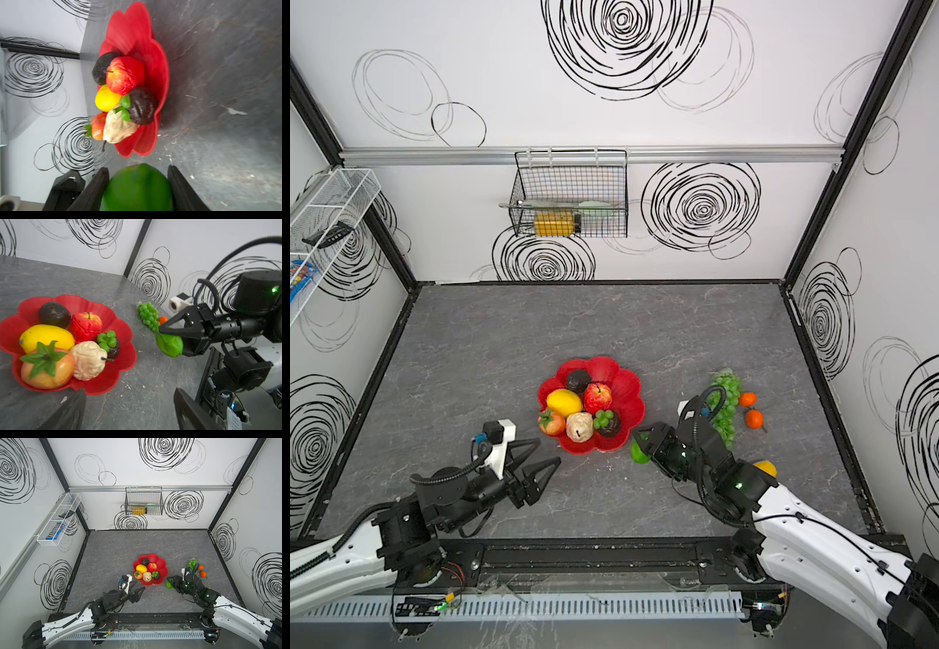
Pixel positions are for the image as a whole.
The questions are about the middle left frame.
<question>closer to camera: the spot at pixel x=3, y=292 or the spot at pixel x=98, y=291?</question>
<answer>spot at pixel x=3, y=292</answer>
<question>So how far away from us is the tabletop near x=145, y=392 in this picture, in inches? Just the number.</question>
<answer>10.7</answer>
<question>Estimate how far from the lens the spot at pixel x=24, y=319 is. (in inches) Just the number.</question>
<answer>8.0</answer>
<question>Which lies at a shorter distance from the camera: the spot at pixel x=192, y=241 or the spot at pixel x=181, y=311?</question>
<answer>spot at pixel x=181, y=311</answer>
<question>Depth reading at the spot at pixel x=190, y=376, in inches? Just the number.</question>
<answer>15.7</answer>
